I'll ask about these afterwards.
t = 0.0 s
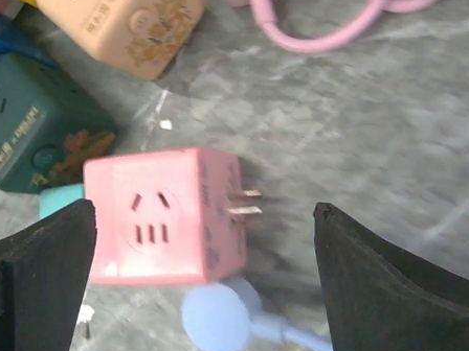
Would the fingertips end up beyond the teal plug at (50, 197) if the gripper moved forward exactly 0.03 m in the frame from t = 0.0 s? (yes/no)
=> No
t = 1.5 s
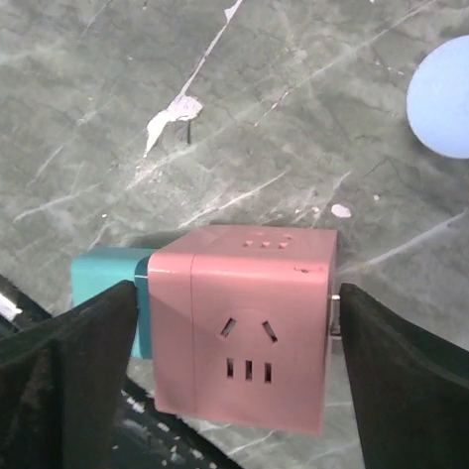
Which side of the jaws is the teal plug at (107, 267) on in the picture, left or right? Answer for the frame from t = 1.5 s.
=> Left
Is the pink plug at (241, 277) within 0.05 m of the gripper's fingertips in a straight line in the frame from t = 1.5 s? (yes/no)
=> Yes
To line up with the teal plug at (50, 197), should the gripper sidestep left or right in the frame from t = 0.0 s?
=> Left
